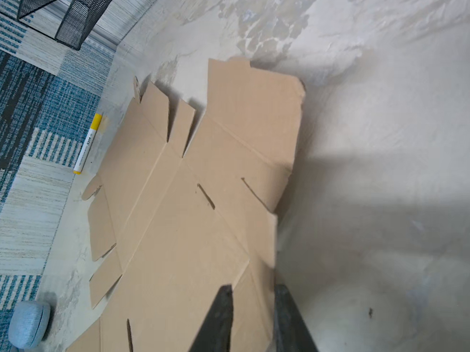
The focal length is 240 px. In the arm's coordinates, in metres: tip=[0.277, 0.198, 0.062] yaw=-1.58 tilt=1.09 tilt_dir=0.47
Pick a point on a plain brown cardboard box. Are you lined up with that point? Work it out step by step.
Plain brown cardboard box: at (181, 216)
Spot straight below the gripper: (318, 298)
Error right in the picture ~ -0.134 m
Error up in the picture ~ 0.062 m
Picture right, in the arm's axes = (cos(yaw), sin(yaw)) = (cos(-1.58), sin(-1.58)) = (-0.009, -1.000)
Picture up, in the arm's axes = (-sin(yaw), cos(yaw)) = (1.000, -0.009)
Move = error right * picture right + error up * picture up = -0.134 * (-0.009, -1.000) + 0.062 * (1.000, -0.009) = (0.063, 0.133) m
Target = tip + move = (0.277, 0.198) + (0.063, 0.133) = (0.340, 0.331) m
Distance to move = sqrt(0.063**2 + 0.133**2) = 0.147 m
Lined up (within 0.02 m)? 0.147 >= 0.02, so no
